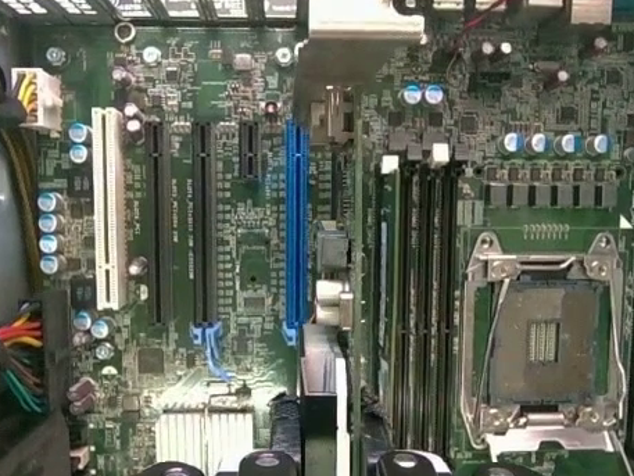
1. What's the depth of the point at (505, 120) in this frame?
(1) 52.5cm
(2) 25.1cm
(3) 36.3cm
2
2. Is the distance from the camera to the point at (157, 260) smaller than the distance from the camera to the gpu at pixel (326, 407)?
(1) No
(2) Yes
1
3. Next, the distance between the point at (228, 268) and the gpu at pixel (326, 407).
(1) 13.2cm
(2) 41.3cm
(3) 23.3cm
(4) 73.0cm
1
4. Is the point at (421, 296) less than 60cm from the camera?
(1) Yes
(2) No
1
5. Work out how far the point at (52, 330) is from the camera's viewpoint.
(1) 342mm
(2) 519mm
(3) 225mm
3
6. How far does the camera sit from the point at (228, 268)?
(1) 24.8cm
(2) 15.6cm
1
